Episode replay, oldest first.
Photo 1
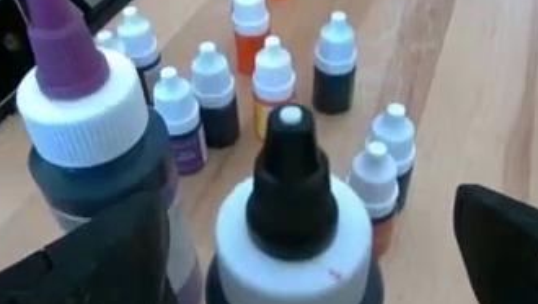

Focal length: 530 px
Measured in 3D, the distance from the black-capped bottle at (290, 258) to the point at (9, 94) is twenty centimetres.
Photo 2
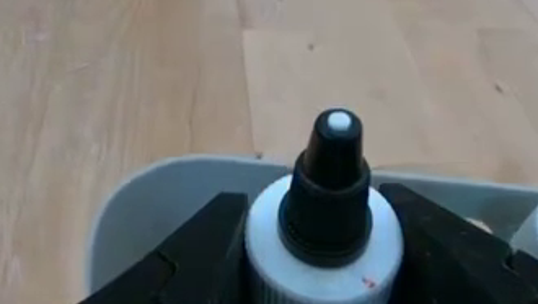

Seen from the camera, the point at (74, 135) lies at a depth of twenty-three centimetres.
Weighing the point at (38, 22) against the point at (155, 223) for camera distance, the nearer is the point at (155, 223).
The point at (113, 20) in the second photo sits twenty-eight centimetres from the camera.
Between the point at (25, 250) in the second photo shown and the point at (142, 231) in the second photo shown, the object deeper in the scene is the point at (25, 250) in the second photo shown.
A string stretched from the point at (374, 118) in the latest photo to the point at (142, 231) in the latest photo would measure sixteen centimetres.
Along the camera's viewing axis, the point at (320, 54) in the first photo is twenty-two centimetres out.
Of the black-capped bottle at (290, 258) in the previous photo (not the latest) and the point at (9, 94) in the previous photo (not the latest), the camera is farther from the point at (9, 94) in the previous photo (not the latest).
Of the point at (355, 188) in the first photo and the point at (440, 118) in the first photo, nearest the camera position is the point at (355, 188) in the first photo.
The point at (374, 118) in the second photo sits twenty-five centimetres from the camera.
